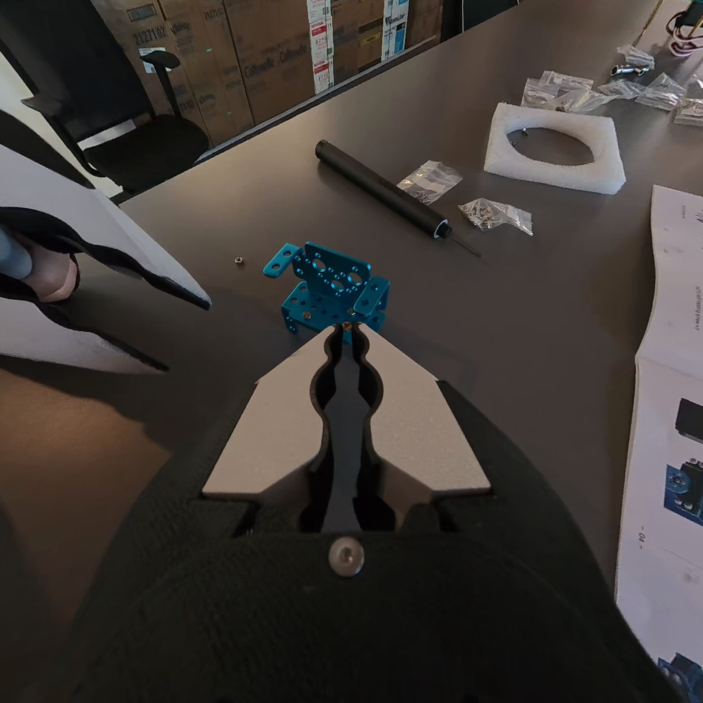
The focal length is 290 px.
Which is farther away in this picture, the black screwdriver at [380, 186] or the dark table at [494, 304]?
I think the black screwdriver.

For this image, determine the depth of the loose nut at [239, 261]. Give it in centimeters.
Approximately 22.3 cm.

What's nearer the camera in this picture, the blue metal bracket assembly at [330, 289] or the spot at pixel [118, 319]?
I'd say the blue metal bracket assembly at [330, 289].

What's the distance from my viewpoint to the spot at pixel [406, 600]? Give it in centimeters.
It's about 4.5 cm away.

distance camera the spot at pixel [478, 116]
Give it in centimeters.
33.6 cm or so.

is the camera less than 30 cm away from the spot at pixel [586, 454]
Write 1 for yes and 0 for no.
1

